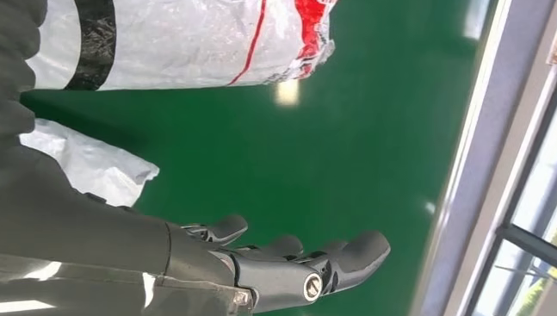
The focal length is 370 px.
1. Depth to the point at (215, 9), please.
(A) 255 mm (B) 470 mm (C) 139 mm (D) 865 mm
A
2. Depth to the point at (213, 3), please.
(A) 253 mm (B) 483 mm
A
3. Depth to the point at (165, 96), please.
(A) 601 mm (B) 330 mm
B
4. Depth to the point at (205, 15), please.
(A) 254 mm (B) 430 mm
A
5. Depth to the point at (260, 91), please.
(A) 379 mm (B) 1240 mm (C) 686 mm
A
